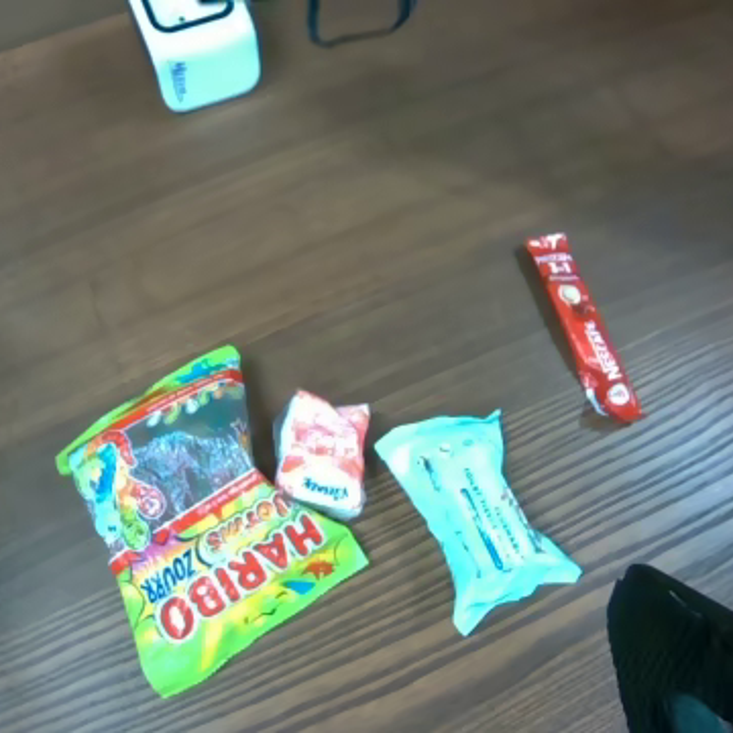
Measured sideways from the fingers, the position of the teal packet at pixel (x=442, y=450) is 0.096 m to the right.
Relative to the camera, the teal packet at pixel (x=442, y=450) sits at a depth of 0.403 m.
